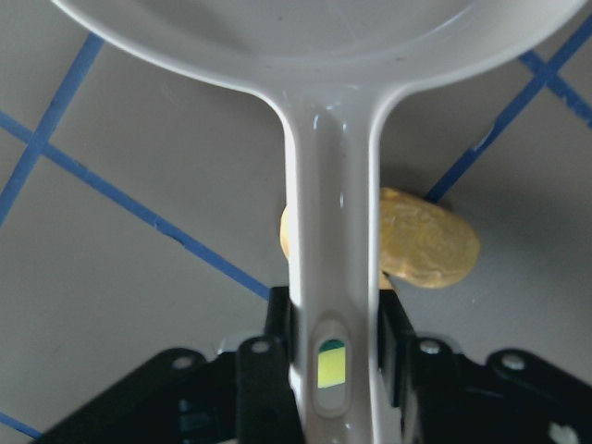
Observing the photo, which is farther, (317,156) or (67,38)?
(67,38)

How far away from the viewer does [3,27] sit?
0.808ft

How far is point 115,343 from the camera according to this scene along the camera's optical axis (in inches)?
12.23

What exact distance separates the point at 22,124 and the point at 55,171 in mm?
33

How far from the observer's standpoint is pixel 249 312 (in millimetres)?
305

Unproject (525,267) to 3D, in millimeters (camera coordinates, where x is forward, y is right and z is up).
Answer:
(312, 165, -34)

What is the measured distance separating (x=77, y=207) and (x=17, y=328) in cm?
11.0

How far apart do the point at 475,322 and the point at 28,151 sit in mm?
329

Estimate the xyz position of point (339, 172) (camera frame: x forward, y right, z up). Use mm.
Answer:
(139, 13, 16)

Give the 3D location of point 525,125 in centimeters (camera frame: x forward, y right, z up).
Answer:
(28.1, 14.8, 6.3)

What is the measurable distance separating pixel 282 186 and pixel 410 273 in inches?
3.85

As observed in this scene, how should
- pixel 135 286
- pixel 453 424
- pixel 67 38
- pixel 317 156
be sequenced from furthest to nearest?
pixel 135 286 → pixel 67 38 → pixel 317 156 → pixel 453 424

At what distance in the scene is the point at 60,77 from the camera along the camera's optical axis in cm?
25.3

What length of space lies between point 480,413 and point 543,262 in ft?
0.84

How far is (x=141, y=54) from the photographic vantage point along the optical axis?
139 millimetres

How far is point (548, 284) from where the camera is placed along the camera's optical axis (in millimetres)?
316

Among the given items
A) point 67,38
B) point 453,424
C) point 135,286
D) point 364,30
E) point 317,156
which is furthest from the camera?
point 135,286

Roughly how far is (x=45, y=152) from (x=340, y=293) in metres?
0.22

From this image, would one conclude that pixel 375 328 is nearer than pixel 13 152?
Yes

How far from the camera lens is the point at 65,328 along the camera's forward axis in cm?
30.7

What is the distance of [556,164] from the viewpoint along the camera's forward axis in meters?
0.29

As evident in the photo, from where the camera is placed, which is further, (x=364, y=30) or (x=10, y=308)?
(x=10, y=308)

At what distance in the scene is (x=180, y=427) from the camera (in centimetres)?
9.7
